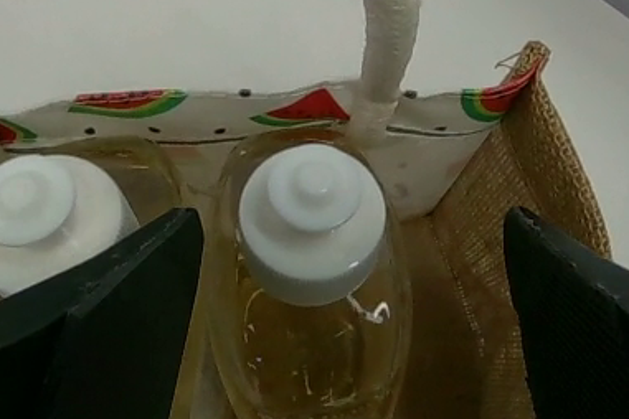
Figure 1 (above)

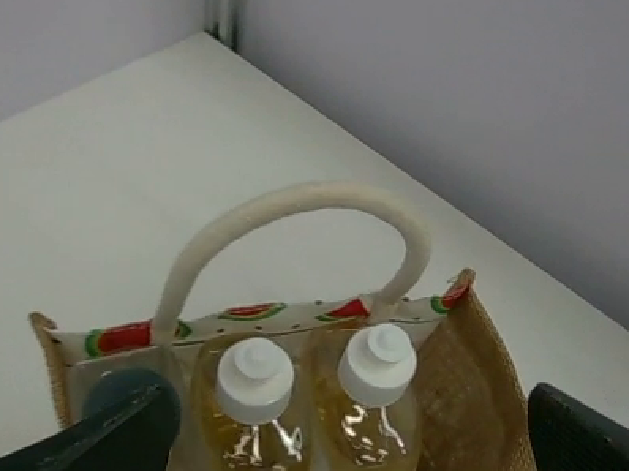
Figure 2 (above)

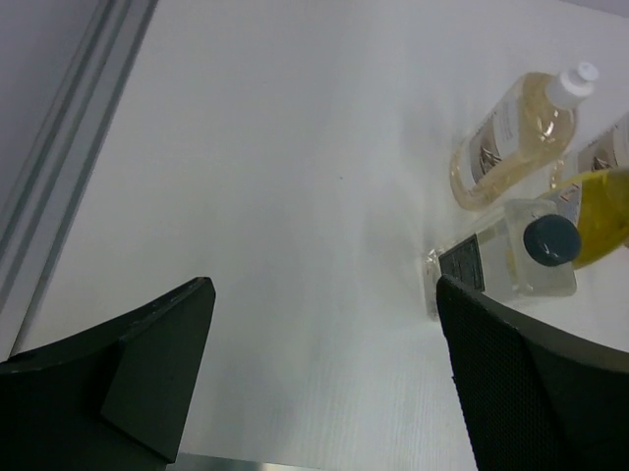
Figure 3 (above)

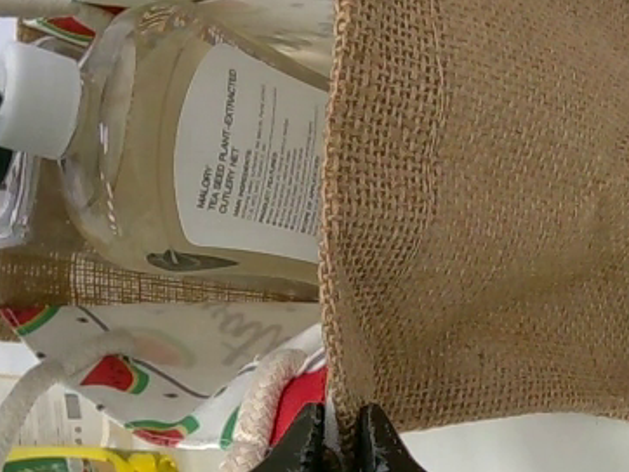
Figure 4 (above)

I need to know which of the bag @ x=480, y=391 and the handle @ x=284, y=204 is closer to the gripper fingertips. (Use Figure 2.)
Comparing the bag @ x=480, y=391 with the handle @ x=284, y=204, the fingertips are nearer to the handle.
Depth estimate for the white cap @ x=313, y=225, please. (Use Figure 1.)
Measured from the camera, the white cap @ x=313, y=225 is 4.8 in away.
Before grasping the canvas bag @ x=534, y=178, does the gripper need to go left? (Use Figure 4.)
no
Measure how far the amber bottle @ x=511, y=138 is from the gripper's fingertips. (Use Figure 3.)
The gap between the jaw tips and the amber bottle @ x=511, y=138 is about 11.6 in.
